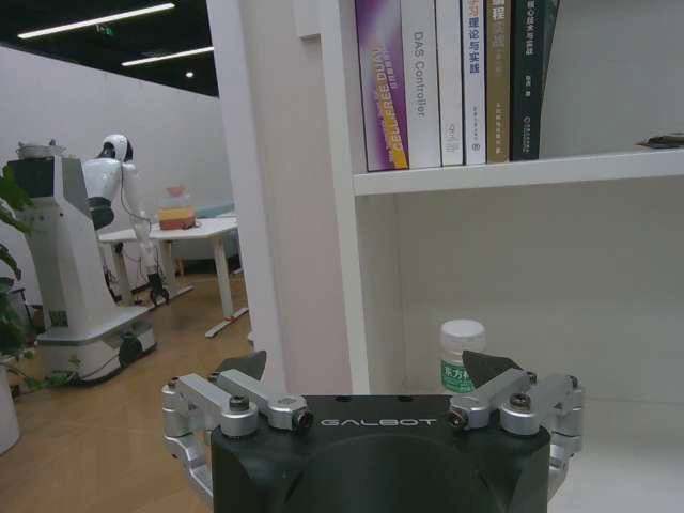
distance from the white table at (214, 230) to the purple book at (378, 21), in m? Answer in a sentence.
The straight-line distance between the white table at (214, 230) and the purple book at (378, 21) is 2.728 metres.
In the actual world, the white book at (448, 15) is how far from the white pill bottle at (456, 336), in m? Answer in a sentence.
As the crow flies, the white book at (448, 15) to the white pill bottle at (456, 336) is 0.284 metres.
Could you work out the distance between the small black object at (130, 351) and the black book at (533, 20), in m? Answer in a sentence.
The segment joining the small black object at (130, 351) and the black book at (533, 20) has a length of 2.716 metres.
